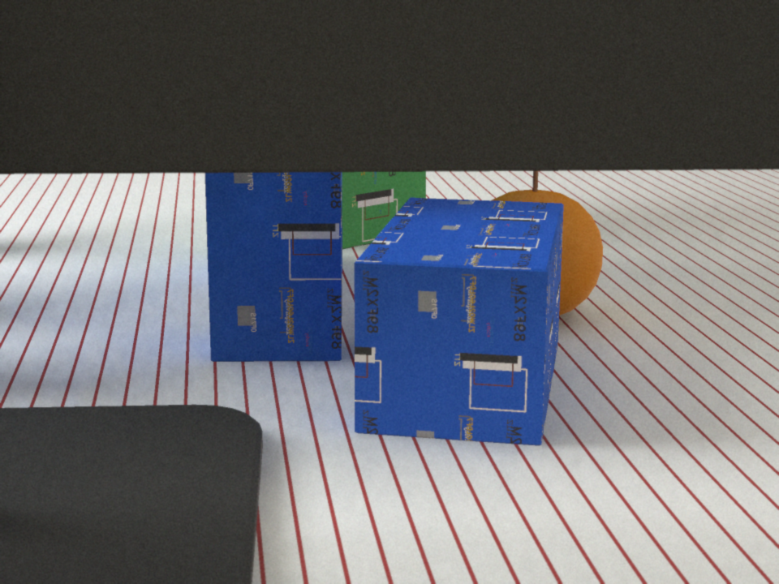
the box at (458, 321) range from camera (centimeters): 46.1
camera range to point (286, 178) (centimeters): 54.1
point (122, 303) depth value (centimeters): 65.1
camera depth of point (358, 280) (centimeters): 46.4
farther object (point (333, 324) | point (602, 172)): point (602, 172)
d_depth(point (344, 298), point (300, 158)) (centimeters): 29.1
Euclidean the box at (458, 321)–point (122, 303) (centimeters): 24.8
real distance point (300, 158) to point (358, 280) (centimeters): 9.9
